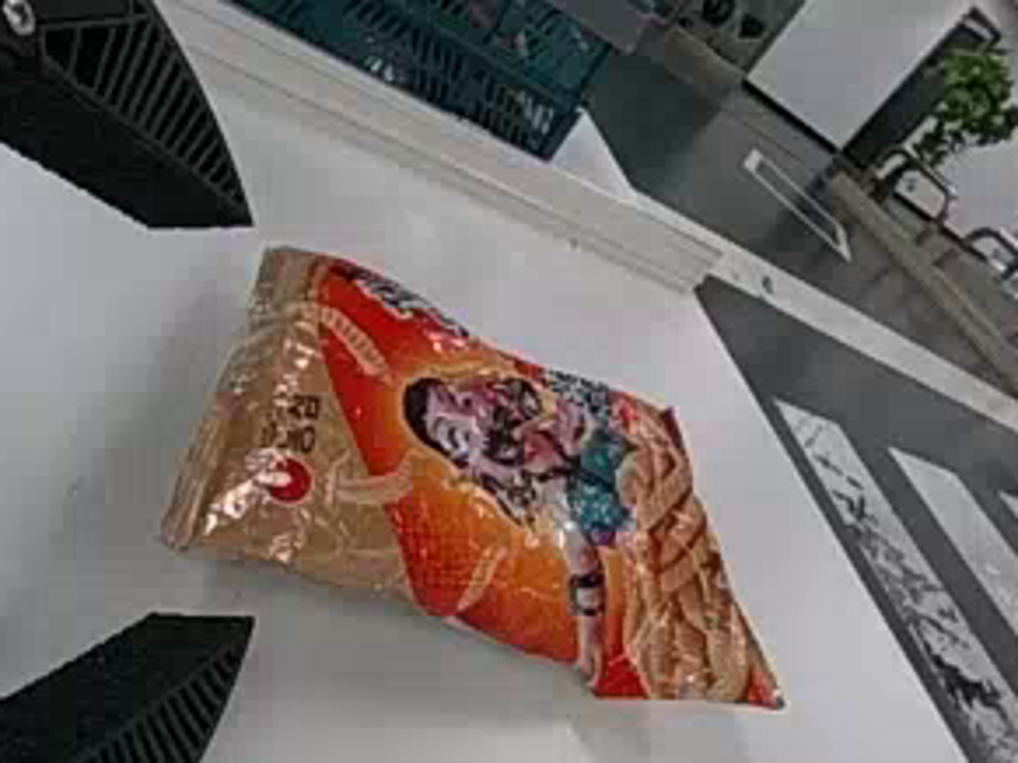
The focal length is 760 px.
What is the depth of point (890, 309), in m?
5.152
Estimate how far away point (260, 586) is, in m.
0.243
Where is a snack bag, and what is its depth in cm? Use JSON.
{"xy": [432, 470], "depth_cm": 24.1}
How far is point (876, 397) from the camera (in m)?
3.557
